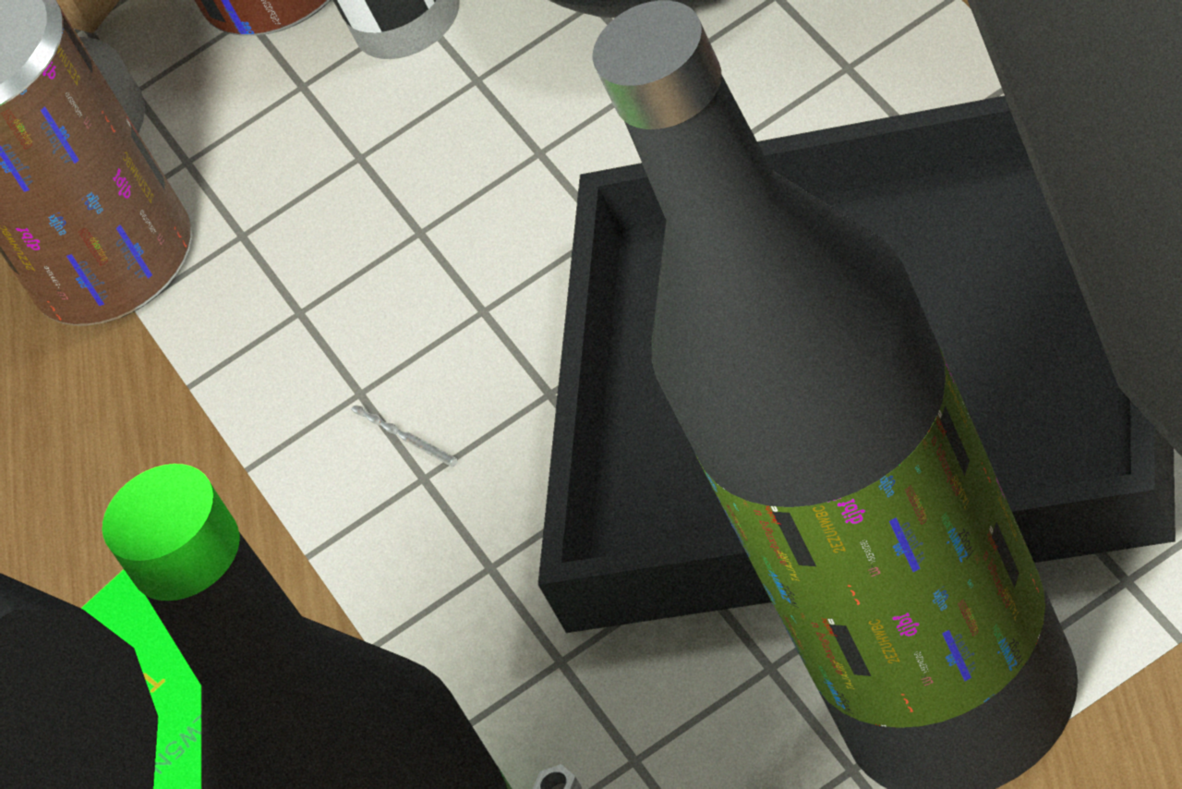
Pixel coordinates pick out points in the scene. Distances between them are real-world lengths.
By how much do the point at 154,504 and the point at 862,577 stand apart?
0.243 m

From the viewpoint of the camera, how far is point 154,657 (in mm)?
1419

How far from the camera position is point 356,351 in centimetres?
149.3

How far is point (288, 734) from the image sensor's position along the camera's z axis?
1082 mm

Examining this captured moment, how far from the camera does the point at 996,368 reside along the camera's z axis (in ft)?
4.534

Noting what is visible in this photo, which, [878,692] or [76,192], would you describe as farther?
[76,192]

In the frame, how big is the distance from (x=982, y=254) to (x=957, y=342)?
0.038m

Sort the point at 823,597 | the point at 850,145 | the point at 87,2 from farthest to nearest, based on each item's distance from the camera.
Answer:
the point at 87,2 → the point at 850,145 → the point at 823,597

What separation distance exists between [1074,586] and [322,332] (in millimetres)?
322

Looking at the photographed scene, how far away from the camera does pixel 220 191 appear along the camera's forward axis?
157.2cm

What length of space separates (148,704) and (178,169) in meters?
0.656

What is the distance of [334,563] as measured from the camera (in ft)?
4.698

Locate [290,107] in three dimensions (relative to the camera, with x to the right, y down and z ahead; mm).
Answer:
(-114, -109, 1588)

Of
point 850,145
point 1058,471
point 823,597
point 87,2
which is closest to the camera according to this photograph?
point 823,597

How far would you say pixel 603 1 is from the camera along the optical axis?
151.1 centimetres

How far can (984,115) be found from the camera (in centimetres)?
142.3

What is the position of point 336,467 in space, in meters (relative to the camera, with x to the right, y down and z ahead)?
(-0.089, 0.025, 1.461)

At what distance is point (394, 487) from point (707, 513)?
122 mm

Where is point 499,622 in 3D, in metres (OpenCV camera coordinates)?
(-0.030, 0.075, 1.390)

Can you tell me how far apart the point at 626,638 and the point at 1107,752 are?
0.574 feet

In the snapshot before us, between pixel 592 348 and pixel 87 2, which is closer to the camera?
pixel 592 348

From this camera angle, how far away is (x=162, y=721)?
1.399 m

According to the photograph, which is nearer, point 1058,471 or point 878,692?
point 878,692
